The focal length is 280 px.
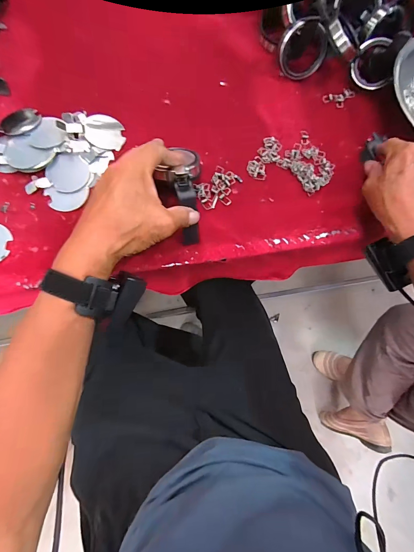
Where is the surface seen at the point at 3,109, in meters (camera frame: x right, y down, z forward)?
(-0.281, -0.230, 0.384)

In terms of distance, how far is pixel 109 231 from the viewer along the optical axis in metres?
0.255

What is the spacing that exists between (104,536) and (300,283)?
0.850 m

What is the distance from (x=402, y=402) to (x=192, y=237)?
0.694 metres

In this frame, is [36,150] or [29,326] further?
[36,150]

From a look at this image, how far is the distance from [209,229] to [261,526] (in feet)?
1.072

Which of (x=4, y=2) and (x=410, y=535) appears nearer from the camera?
(x=4, y=2)

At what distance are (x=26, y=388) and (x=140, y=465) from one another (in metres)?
0.237

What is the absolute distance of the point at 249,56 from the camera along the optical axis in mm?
447

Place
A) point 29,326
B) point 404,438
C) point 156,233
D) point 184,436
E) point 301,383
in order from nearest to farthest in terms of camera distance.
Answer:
point 29,326
point 156,233
point 184,436
point 404,438
point 301,383

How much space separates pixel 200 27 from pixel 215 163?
255 millimetres

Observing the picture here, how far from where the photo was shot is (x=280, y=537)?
265mm

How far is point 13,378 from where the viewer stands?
223 mm

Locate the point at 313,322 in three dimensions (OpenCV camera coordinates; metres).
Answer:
(0.394, 0.173, 1.027)

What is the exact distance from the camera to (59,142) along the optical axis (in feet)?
1.198

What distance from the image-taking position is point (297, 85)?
443mm

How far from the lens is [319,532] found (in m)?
0.271

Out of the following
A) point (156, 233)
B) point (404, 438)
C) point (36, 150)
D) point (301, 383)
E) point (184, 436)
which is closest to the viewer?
point (156, 233)

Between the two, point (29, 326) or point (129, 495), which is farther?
point (129, 495)

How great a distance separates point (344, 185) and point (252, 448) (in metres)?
0.399

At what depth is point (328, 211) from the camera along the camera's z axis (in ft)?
1.295

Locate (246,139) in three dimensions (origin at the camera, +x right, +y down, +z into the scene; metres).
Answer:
(0.058, -0.203, 0.414)

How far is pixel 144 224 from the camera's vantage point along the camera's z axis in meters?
0.267
